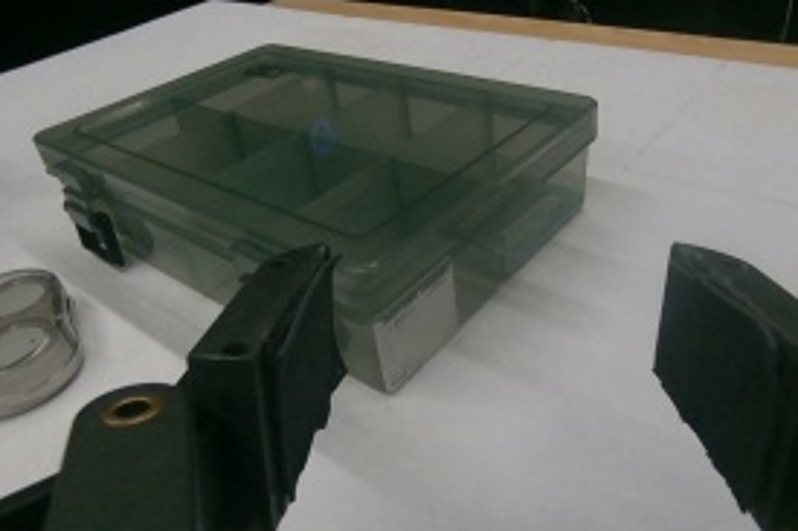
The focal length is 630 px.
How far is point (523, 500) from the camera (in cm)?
16.1
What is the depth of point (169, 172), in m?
0.22
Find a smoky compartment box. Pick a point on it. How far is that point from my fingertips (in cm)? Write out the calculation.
Where the fingertips would meet: pixel (498, 312), depth ~ 11.2 cm
Smoky compartment box: pixel (410, 166), depth ~ 22.2 cm
Forward = object depth - fingertip depth = 22.2 - 11.2 = 11.0 cm
Right of the fingertips ~ -2.2 cm
Down from the fingertips ~ -4.5 cm
Straight-line distance = sqrt(forward**2 + right**2 + down**2) = sqrt(11.0**2 + (-2.2)**2 + (-4.5)**2) = 12.1 cm
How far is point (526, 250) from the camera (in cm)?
23.3
